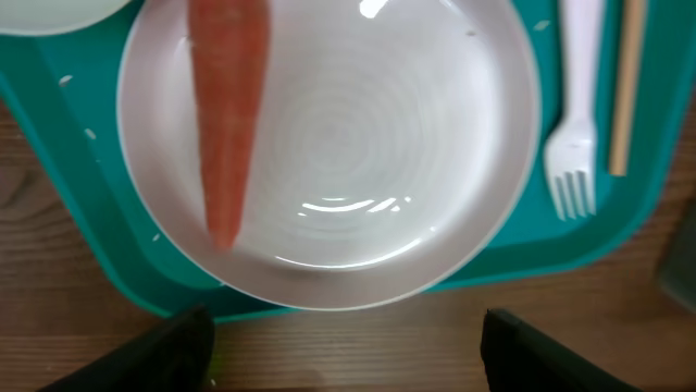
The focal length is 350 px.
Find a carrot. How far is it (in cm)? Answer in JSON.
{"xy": [228, 22], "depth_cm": 14.7}
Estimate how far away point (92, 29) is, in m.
0.151
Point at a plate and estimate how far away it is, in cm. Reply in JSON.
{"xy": [395, 147], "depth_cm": 18.0}
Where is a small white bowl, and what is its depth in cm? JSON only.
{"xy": [66, 16], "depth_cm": 11.2}
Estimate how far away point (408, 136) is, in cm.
17.8
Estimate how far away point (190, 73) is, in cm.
15.7
